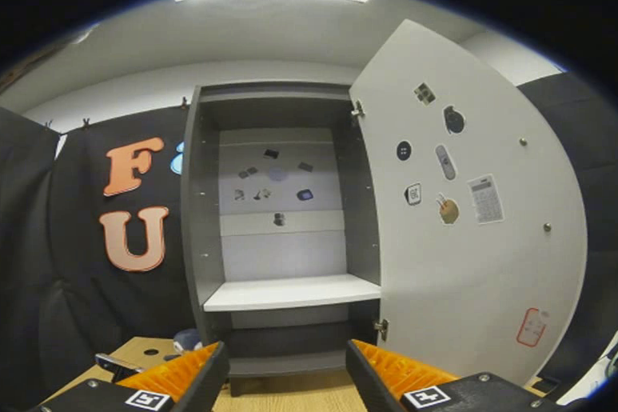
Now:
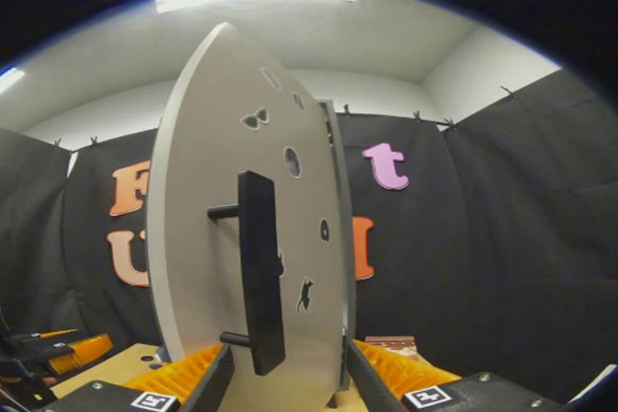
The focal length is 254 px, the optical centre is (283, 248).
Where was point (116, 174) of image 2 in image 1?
[111, 153]
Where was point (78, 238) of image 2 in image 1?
[66, 222]
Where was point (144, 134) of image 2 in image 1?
[142, 114]
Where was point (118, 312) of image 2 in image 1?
[110, 302]
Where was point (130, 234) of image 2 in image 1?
[127, 215]
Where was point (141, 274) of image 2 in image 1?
[138, 258]
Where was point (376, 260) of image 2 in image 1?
hidden
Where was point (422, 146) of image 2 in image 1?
hidden
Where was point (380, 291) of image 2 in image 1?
hidden
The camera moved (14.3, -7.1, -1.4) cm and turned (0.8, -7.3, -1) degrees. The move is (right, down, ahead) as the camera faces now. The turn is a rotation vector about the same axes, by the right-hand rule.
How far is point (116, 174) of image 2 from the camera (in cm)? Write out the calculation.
In image 1: (111, 153)
Lens distortion: too large to triangulate
Depth ≈ 88.7 cm
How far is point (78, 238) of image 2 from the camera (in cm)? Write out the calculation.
In image 1: (66, 222)
Lens distortion: too large to triangulate
Depth ≈ 86.8 cm
